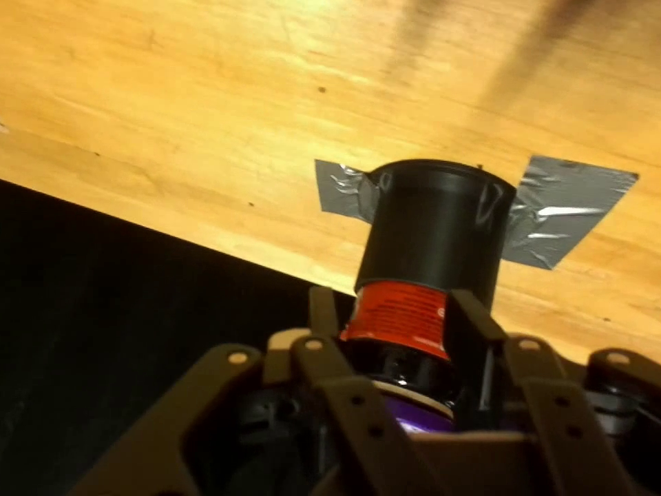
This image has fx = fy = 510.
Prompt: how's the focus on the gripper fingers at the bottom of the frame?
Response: The gripper fingers look soft and a bit out of focus.

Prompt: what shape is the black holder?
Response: Roughly cylindrical

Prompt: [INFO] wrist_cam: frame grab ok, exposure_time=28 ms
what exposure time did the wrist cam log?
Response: 28 ms

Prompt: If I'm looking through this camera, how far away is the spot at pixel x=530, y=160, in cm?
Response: 26.5

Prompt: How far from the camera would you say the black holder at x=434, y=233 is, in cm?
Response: 28.2

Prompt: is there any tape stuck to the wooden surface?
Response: Yes, there are pieces of tape on the wood.

